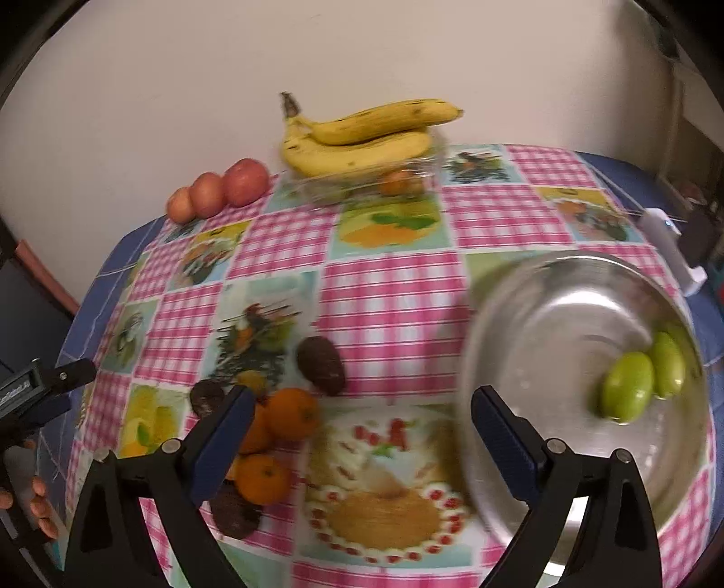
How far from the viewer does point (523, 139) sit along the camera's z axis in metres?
0.33

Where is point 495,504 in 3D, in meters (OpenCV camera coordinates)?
(0.069, 0.100, 0.105)

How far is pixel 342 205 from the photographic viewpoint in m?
0.32

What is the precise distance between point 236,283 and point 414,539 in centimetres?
28.8

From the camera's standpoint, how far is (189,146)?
0.38 m

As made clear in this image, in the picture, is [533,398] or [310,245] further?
[310,245]

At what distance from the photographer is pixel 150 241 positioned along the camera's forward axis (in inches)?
17.99

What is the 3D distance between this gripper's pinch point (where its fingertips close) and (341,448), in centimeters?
7.3

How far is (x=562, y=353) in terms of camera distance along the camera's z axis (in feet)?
0.54

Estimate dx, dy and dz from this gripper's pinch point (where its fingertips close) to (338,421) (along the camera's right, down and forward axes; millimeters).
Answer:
(-17, 41, 54)

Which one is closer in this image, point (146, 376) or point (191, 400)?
point (191, 400)

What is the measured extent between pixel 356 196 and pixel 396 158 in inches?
2.61

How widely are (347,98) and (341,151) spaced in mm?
157

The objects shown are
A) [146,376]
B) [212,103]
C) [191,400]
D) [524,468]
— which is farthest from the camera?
[212,103]

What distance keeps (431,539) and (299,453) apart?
10.8 centimetres

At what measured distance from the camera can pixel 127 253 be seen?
1.549 feet

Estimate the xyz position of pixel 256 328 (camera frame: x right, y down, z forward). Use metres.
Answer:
(-0.096, 0.016, 0.244)

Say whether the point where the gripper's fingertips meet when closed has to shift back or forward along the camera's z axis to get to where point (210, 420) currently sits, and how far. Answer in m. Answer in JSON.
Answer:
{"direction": "back", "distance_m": 0.050}

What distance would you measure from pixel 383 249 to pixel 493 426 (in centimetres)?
19.6

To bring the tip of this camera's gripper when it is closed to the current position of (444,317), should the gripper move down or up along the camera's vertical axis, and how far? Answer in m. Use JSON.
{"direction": "up", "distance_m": 0.032}

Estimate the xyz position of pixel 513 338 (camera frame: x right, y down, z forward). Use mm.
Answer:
(109, 19, 176)

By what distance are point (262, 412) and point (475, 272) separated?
19.7 centimetres

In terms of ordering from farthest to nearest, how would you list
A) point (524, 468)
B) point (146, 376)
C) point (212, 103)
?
point (212, 103)
point (146, 376)
point (524, 468)

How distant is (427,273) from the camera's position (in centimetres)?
22.7

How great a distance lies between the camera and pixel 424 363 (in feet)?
0.63

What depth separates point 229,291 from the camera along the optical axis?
0.28 meters

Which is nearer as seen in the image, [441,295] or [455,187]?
[441,295]
